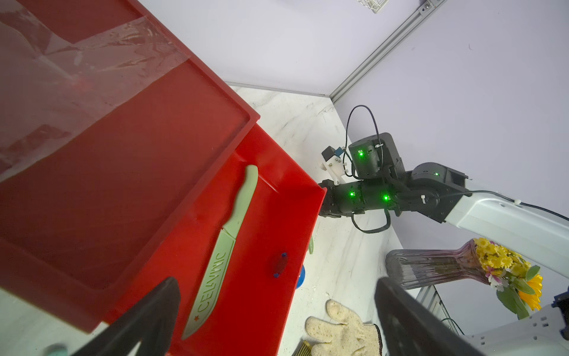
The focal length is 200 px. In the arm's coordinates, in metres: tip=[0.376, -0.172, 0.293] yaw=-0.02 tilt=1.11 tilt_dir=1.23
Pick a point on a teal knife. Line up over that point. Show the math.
Teal knife: at (210, 287)
Going straight down, the gripper lands at: (208, 297)
Error right in the image ≈ 0.000 m
Error up in the image ≈ 0.008 m
Image right, in the arm's axes = (cos(yaw), sin(yaw)) = (cos(-0.02), sin(-0.02)) = (1.000, -0.020)
Image up, in the arm's axes = (-sin(yaw), cos(yaw)) = (0.020, 1.000)
Move = error right × image right + error up × image up = 0.000 × (1.000, -0.020) + 0.008 × (0.020, 1.000) = (0.000, 0.008) m
Target = tip + move = (0.376, -0.172) + (0.000, 0.008) = (0.376, -0.164) m
Length of the move = √(0.000² + 0.008²) = 0.008 m
Lined up already (within 0.02 m)? 0.008 < 0.02, so yes
